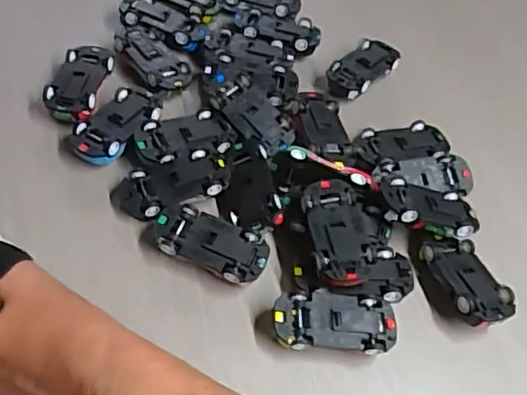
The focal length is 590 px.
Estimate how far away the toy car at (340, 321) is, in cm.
31.5
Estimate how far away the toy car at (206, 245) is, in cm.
33.1
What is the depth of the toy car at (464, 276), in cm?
34.0
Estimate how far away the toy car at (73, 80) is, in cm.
38.8
